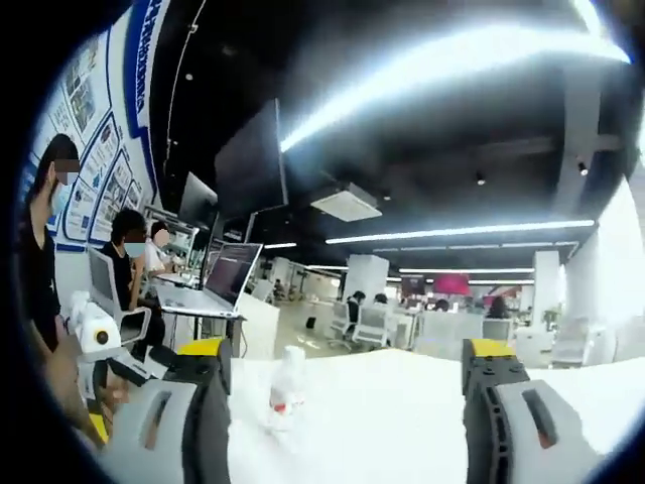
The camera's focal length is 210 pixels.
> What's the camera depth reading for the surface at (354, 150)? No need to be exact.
roughly 9 feet
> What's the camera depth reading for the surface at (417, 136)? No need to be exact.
roughly 7 feet
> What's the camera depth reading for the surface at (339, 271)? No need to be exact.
roughly 19 feet
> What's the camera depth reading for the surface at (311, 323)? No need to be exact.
roughly 15 feet
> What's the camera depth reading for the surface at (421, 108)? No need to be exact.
roughly 6 feet
